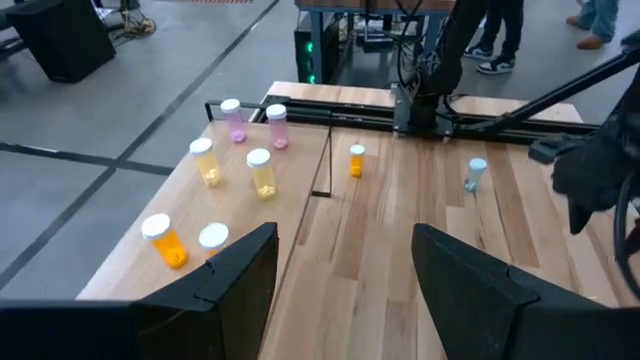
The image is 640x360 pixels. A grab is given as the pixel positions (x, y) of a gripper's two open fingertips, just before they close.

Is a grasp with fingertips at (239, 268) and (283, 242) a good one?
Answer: No

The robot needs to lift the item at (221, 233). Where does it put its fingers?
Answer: [[198, 265], [245, 242]]

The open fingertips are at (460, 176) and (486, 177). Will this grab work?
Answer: Yes

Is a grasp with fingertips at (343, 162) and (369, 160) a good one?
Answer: Yes

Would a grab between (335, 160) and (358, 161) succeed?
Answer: No

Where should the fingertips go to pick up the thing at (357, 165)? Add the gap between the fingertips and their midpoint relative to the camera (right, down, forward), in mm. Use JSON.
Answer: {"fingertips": [[344, 161], [368, 162]], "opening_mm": 43, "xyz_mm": [64, -38, 606]}

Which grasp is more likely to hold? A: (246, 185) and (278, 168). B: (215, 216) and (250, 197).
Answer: A

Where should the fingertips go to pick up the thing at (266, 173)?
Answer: [[243, 180], [282, 171]]

